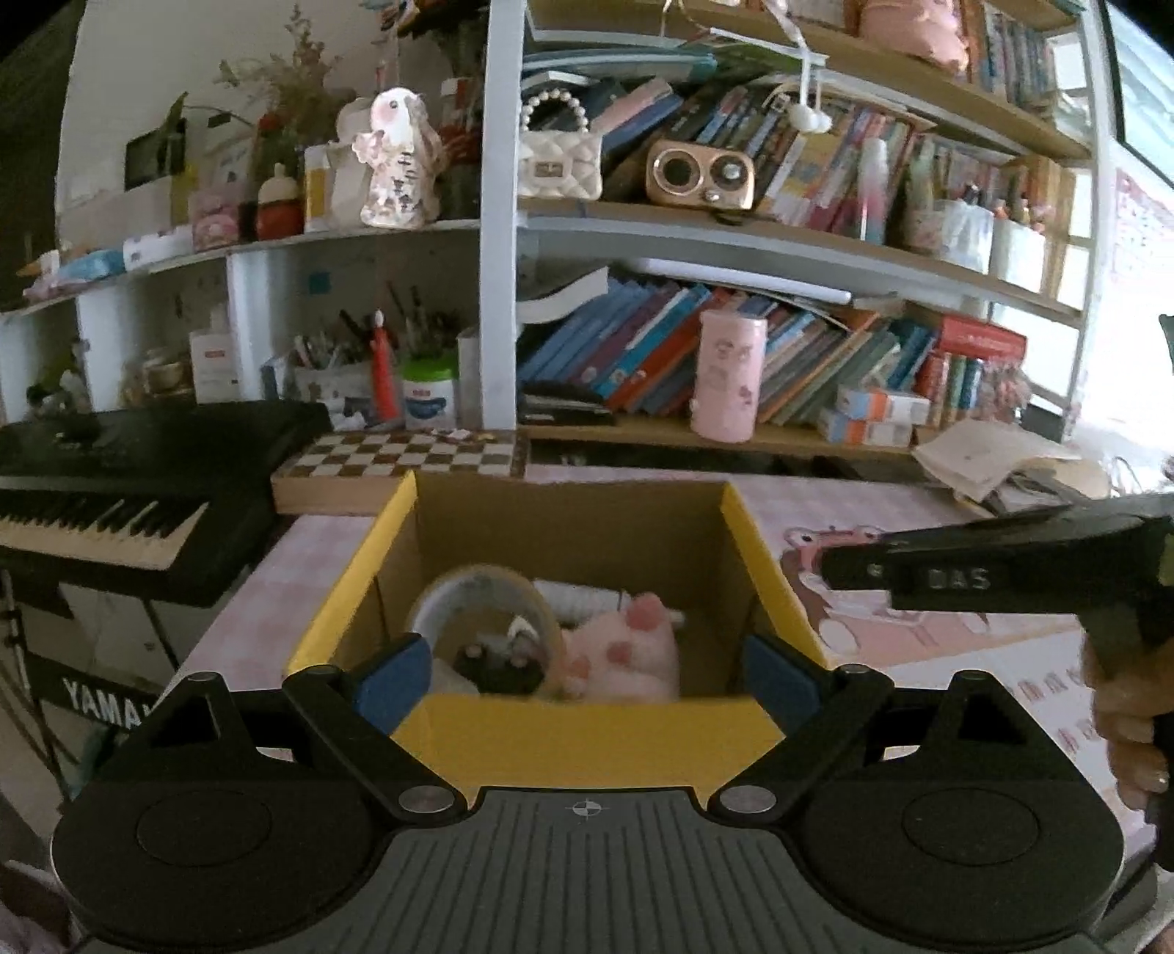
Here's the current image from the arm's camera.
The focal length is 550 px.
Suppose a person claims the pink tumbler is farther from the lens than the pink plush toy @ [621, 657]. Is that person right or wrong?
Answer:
Right
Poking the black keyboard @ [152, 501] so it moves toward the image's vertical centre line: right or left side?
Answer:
Left
